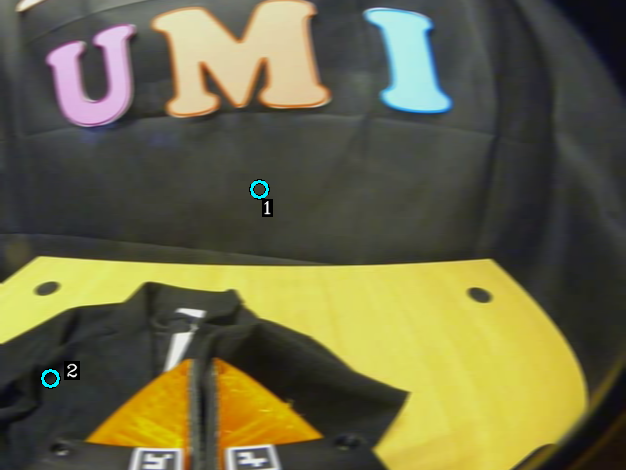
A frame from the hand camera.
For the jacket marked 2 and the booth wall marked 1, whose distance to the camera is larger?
booth wall

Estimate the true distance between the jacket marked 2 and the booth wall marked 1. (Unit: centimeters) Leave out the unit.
58.1

